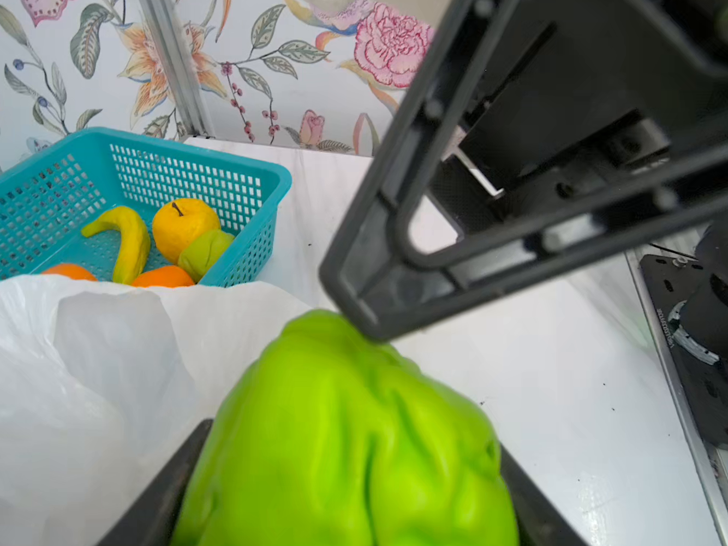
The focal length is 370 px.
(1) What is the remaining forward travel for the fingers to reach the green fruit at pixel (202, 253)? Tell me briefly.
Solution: 284 mm along the approach axis.
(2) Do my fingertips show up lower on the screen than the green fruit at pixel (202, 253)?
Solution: Yes.
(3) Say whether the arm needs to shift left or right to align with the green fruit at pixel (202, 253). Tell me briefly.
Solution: Left, I think.
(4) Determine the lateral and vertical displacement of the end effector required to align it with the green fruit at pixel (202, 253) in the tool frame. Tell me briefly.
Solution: You'd move 144 mm left and 106 mm down.
